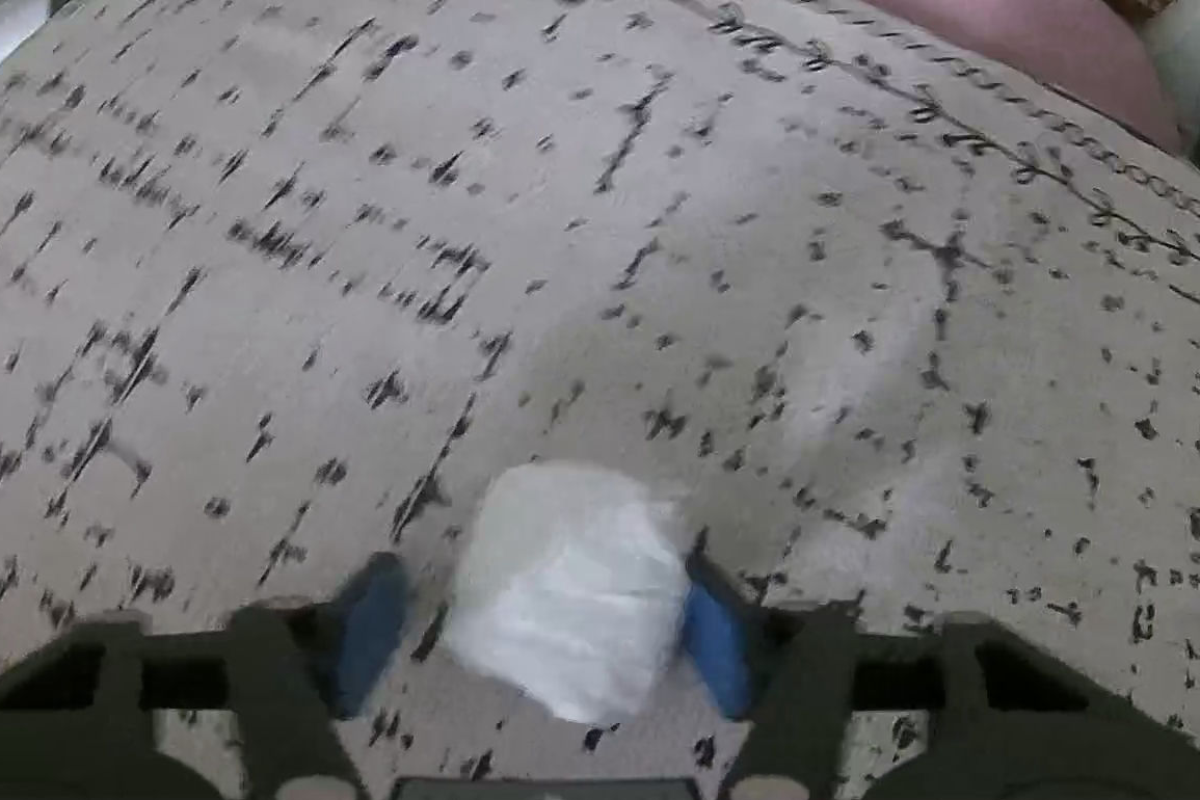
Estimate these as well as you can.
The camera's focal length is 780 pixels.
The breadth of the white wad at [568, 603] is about 4 cm.
